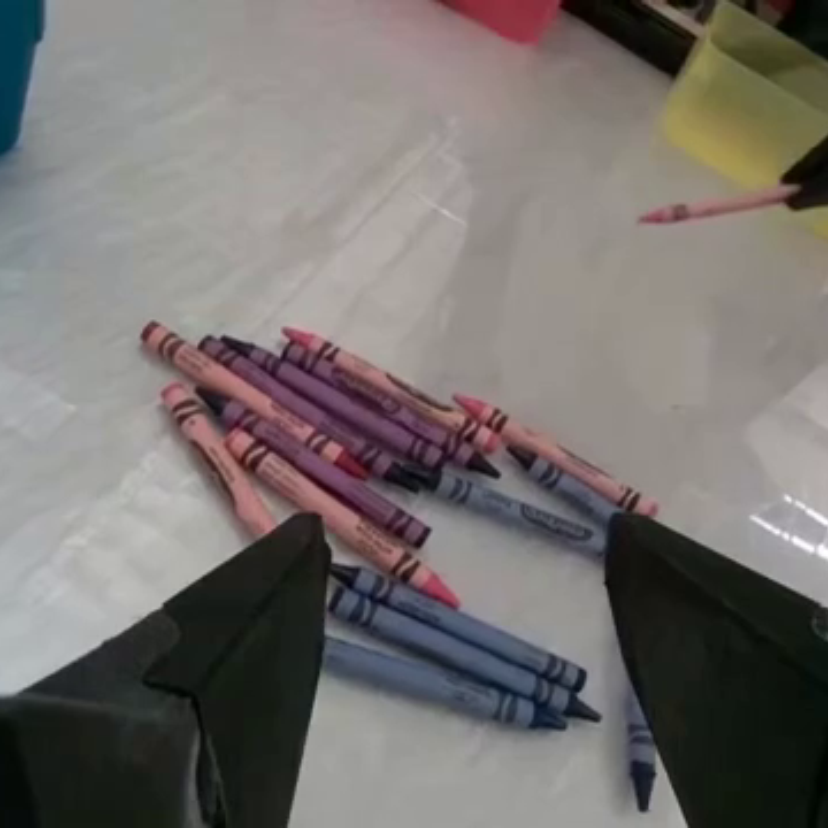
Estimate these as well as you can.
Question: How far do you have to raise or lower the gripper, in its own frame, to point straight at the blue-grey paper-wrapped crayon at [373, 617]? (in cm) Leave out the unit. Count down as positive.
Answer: +7.2

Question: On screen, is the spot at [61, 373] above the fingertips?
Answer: yes

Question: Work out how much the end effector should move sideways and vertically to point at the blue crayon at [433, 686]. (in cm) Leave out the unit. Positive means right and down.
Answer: [+0.0, +8.8]

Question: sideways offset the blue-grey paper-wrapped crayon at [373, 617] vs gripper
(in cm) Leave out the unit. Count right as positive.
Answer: -1.7

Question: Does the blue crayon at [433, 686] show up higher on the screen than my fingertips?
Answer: no

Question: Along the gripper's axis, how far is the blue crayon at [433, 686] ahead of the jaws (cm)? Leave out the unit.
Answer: 7.8

